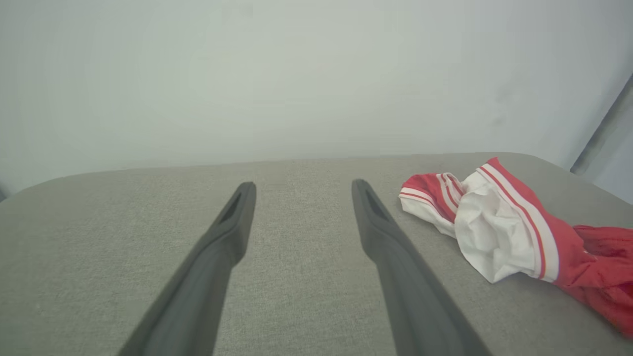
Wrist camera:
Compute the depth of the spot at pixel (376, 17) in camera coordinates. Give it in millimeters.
roughly 536 mm
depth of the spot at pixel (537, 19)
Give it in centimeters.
roughly 61.1 cm
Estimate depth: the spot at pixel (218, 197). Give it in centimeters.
roughly 35.1 cm
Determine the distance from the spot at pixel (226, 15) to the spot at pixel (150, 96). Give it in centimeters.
roughly 24.2 cm
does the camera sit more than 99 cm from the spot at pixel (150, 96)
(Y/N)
N
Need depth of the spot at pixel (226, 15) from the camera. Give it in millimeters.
roughly 480 mm
